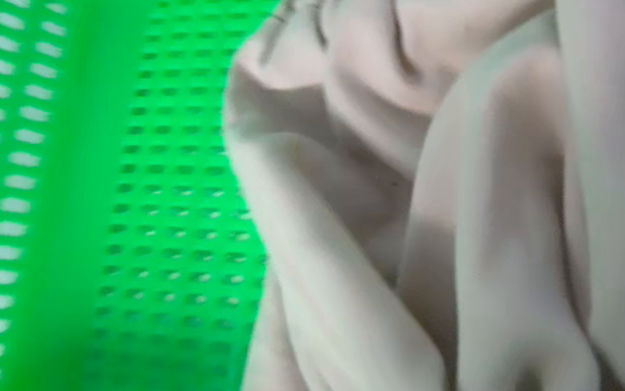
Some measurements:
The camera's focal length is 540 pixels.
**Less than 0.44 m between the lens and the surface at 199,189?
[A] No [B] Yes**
B

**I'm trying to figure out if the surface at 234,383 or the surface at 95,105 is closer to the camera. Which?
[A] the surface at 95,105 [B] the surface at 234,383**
B

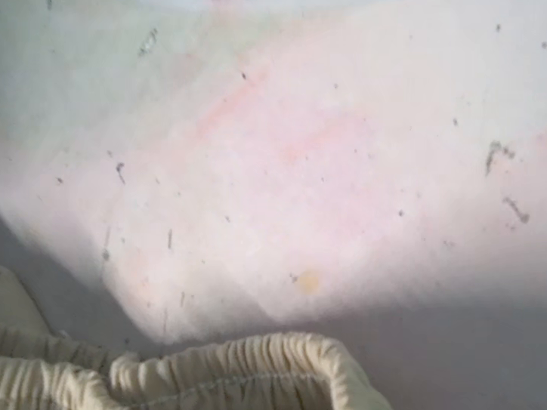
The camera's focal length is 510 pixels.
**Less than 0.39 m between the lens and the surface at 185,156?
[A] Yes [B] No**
A

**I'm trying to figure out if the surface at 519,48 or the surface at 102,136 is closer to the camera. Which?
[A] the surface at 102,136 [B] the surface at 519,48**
B

